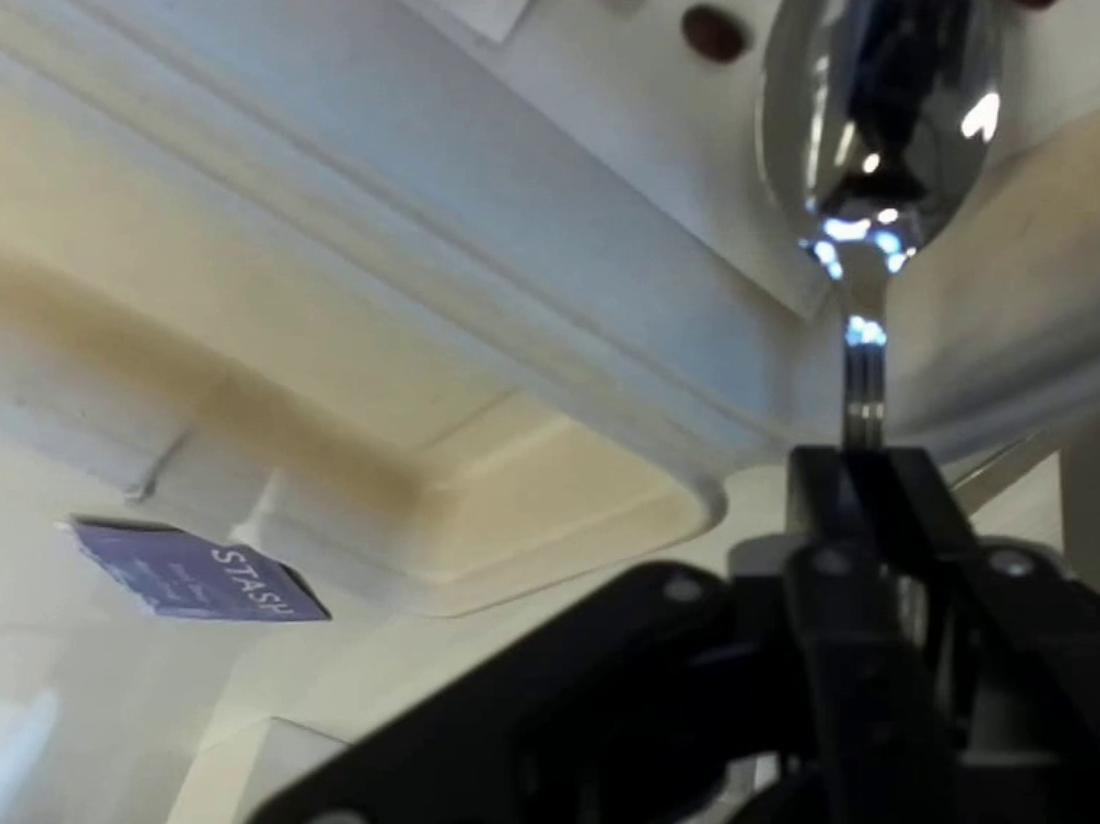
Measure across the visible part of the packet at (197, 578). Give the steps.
Actual size ≈ 9.1 cm
Endpoints: (83, 553), (325, 606)
Apparent size = √((325 - 83)² + (606 - 553)²) = 248 px
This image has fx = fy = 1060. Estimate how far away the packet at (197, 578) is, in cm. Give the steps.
Distance from the camera = focal length · actual size / apparent size = 1060 · 9.1 / 248 = 38.9 cm
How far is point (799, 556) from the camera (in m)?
0.13
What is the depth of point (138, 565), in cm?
39.4
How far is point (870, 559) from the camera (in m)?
0.13
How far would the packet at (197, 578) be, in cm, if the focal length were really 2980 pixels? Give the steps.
Distance from the camera = focal length · actual size / apparent size = 2980 · 9.1 / 248 = 109.3 cm
